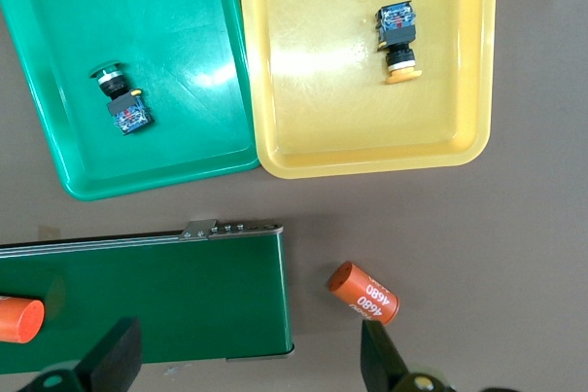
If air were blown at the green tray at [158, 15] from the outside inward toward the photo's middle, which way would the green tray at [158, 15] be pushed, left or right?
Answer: right
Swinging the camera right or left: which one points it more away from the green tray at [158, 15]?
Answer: right
